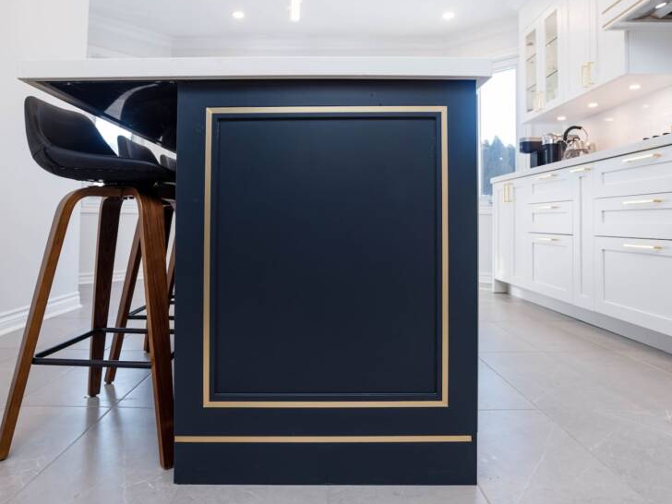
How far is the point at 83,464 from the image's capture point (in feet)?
3.79

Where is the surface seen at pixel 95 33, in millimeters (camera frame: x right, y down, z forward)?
(-2529, -2313, 5042)

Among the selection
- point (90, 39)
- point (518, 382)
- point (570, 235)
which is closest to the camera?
point (518, 382)

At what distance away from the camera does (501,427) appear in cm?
131

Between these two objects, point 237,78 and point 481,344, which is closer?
point 237,78

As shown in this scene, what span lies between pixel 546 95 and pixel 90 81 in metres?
3.69

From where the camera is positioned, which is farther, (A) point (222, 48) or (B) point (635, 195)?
(A) point (222, 48)

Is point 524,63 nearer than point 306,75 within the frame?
No

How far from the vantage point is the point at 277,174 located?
3.45ft

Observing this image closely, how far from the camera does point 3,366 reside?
2.02 meters

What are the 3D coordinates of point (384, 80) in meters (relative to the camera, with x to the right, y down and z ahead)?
(0.11, -0.39, 1.04)

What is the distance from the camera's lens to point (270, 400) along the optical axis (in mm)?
1039

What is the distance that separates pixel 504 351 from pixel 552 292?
3.56ft

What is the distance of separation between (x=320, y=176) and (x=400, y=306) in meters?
0.35

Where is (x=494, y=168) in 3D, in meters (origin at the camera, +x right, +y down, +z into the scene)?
(1.76, -0.92, 4.90)

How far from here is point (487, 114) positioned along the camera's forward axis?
4918 millimetres

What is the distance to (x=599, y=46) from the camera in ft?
9.87

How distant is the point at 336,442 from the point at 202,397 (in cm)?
32

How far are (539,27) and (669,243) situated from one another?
9.14 feet

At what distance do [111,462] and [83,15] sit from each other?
354 cm

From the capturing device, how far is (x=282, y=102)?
1.05 meters

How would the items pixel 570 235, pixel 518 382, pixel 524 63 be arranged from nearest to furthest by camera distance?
pixel 518 382 < pixel 570 235 < pixel 524 63

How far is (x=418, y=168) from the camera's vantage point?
1032mm
